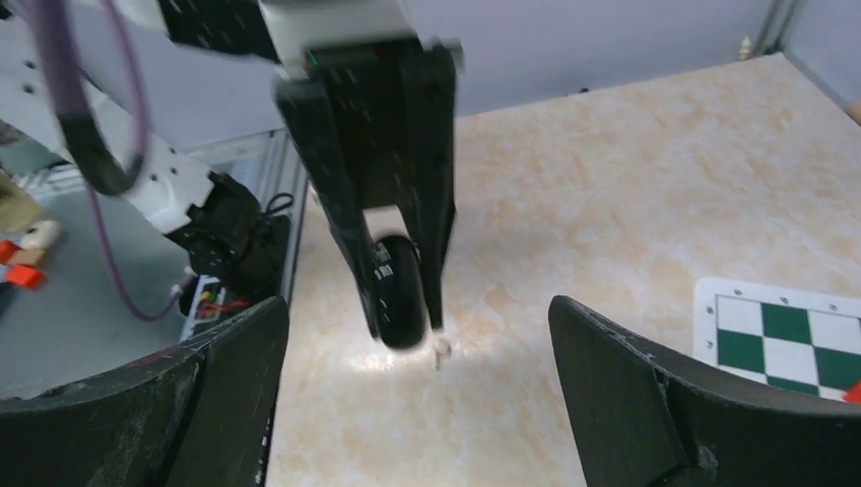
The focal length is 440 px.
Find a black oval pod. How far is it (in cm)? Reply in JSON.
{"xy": [399, 309], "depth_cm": 18.2}
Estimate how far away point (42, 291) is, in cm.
61.1
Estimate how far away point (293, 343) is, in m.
0.490
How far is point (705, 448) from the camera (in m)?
0.067
